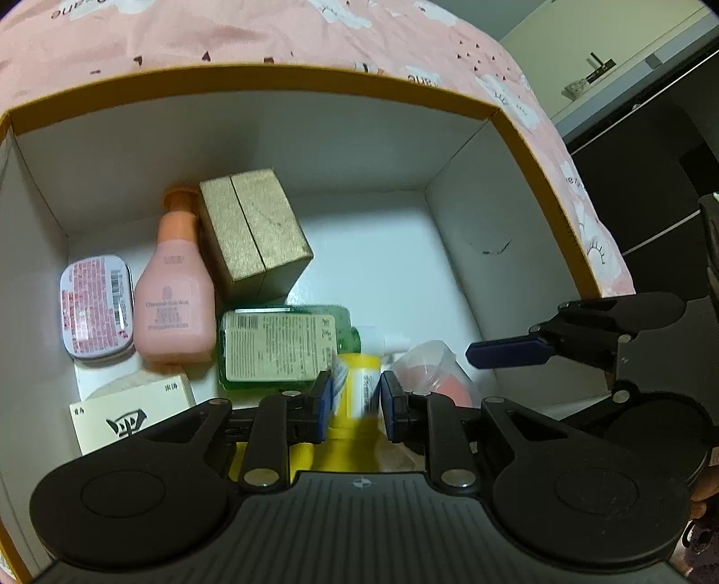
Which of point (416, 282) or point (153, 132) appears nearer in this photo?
point (153, 132)

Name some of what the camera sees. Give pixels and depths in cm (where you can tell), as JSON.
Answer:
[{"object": "pink bottle", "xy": [173, 296], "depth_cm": 14.1}, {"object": "dark cabinet", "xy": [652, 134]}, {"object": "green spray bottle", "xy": [283, 346], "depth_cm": 16.8}, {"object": "cream carton", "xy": [130, 415], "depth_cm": 12.3}, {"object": "gold box", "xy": [254, 235], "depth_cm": 15.1}, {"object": "small tin", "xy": [97, 305], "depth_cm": 13.9}]

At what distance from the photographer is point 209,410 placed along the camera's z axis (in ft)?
0.278

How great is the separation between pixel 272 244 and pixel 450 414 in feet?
0.363

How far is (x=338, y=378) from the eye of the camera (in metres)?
0.133

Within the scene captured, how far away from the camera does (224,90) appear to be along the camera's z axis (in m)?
0.120

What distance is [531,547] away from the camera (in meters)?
0.039

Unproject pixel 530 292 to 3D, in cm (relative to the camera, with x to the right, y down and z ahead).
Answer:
(11.8, -0.5, 21.4)

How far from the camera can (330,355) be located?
177 mm

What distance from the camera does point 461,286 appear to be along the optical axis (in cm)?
27.0

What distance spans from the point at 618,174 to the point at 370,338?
2.034 metres

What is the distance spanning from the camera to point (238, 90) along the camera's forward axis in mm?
123

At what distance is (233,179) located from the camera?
155 mm

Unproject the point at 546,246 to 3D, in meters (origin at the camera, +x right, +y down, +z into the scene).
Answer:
(0.121, -0.034, 0.194)

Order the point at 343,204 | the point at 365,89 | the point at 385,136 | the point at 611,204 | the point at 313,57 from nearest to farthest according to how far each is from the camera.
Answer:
the point at 365,89 → the point at 385,136 → the point at 343,204 → the point at 313,57 → the point at 611,204

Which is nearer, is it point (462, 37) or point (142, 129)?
point (142, 129)

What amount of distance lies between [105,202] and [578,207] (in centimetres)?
54.6

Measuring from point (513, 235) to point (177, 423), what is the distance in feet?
0.734
